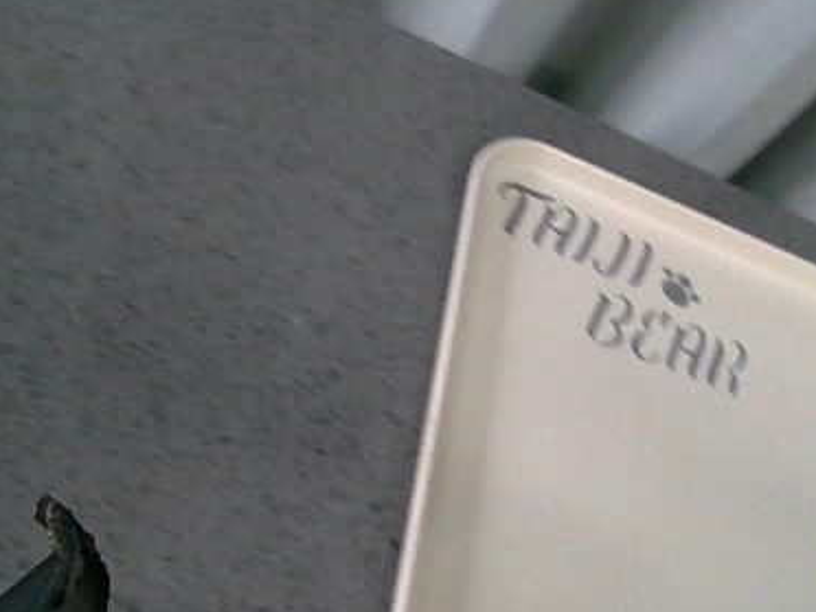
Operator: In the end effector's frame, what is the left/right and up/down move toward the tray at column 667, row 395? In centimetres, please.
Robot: right by 11.9 centimetres; down by 13.4 centimetres
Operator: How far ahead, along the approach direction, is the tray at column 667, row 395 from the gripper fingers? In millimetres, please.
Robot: 252 millimetres
